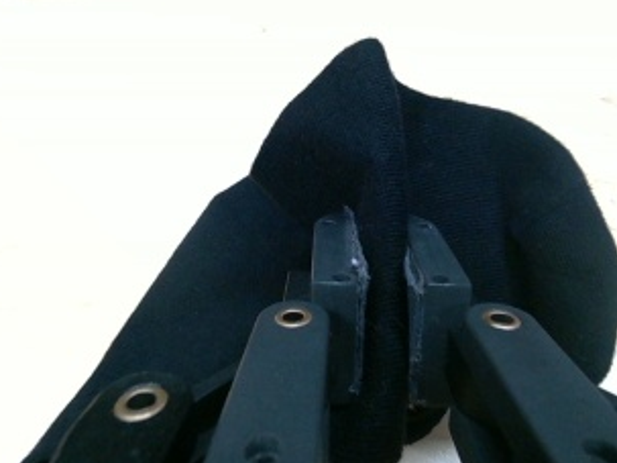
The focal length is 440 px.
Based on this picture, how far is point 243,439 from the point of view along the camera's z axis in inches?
1.94

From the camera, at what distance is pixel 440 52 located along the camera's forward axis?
0.225 meters

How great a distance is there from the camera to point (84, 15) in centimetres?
26.5

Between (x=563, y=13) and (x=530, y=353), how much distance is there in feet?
0.828

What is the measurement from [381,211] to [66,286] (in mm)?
124

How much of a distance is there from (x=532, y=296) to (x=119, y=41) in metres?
0.242

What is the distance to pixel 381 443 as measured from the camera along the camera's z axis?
0.088 meters

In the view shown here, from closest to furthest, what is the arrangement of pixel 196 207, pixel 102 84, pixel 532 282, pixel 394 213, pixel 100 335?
pixel 394 213
pixel 532 282
pixel 100 335
pixel 196 207
pixel 102 84

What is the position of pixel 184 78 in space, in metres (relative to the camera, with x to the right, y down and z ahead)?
(-0.061, -0.076, 0.225)

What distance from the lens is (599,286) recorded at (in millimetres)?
105

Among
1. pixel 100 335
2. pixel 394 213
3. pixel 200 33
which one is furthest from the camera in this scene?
pixel 200 33

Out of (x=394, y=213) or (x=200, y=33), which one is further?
(x=200, y=33)

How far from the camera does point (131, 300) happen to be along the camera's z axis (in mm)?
156

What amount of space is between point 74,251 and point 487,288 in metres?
0.145

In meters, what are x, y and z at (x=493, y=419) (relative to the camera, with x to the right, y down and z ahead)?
(0.027, 0.027, 0.062)

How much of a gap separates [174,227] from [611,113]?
19.8 cm

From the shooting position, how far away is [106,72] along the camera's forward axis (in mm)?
232

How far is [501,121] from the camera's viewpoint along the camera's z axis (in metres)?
0.120

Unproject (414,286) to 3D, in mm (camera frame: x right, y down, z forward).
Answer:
(19, 10, 79)

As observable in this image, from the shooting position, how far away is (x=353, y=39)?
0.773 ft

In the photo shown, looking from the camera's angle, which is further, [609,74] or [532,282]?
[609,74]

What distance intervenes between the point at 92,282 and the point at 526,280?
143 millimetres

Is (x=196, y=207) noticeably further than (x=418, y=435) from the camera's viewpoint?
Yes
